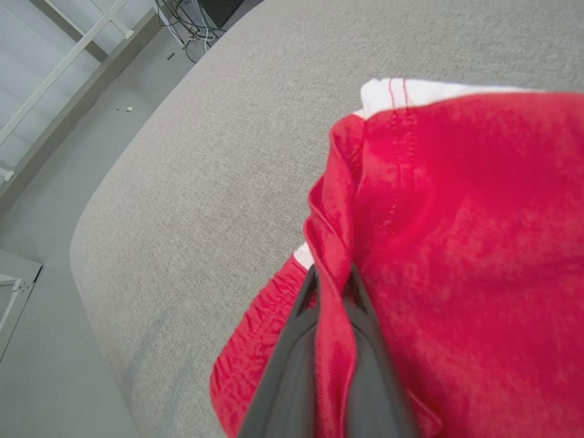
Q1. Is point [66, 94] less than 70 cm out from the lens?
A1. nope

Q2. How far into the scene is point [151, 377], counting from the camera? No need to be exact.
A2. about 22 cm

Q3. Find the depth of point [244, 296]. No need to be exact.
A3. about 19 cm

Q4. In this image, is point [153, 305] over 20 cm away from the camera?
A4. yep

